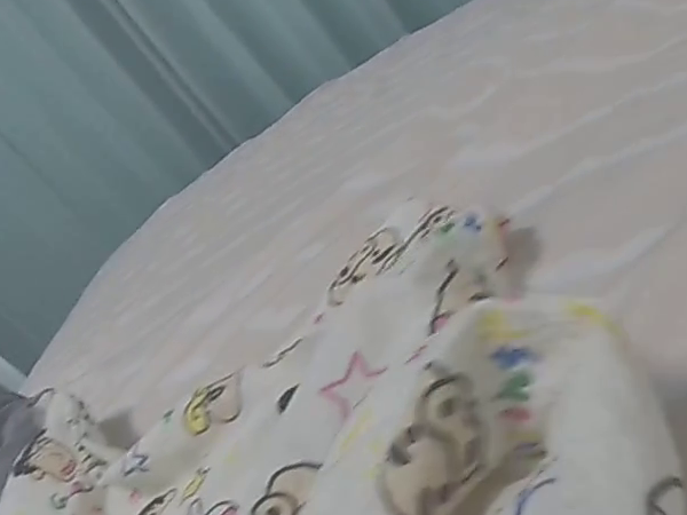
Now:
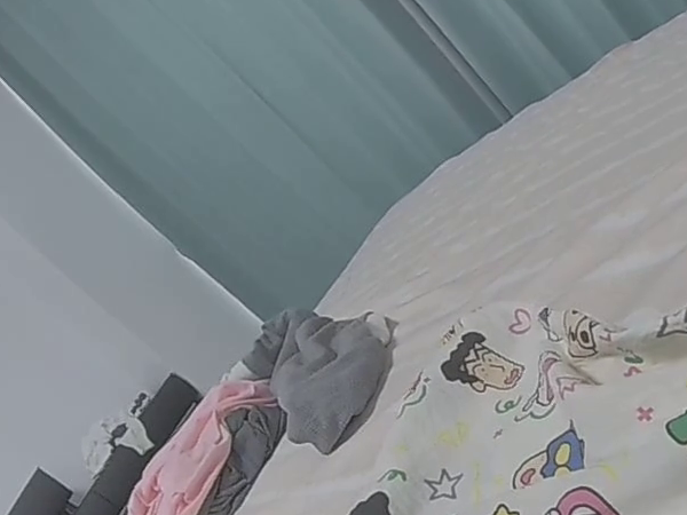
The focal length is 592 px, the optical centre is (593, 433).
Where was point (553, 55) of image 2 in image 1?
[278, 84]
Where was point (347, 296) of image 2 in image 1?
[49, 363]
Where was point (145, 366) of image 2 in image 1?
out of view
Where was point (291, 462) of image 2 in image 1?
out of view
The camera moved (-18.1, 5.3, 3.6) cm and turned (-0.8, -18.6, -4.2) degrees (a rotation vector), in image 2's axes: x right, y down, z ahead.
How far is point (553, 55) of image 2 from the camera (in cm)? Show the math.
In image 1: (278, 84)
Lens distortion: too large to triangulate
Estimated depth: about 137.1 cm
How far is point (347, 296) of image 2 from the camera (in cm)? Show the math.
In image 1: (49, 363)
Lens distortion: too large to triangulate
Estimated depth: about 108.7 cm
